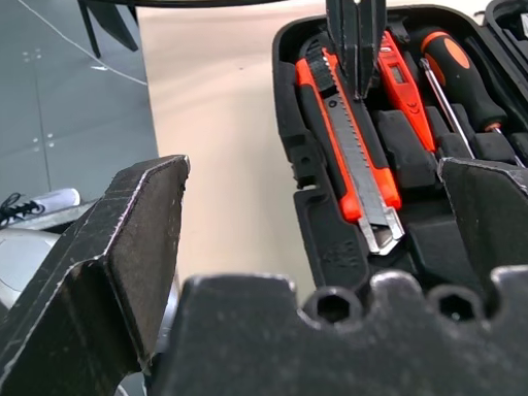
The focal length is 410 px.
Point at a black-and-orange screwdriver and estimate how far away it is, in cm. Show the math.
Location: (459, 76)
Opposite edges: (447, 92), (478, 72)
Span in the image = sqrt((478 - 447)**2 + (92 - 72)**2) = 37 px
Real span ~ 2.2 cm
Distance = focal length * real span / span in the image = 410 * 2.2 / 37 = 24.4 cm
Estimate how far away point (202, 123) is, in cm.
25.7
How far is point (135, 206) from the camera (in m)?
0.07
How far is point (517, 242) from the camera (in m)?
0.07
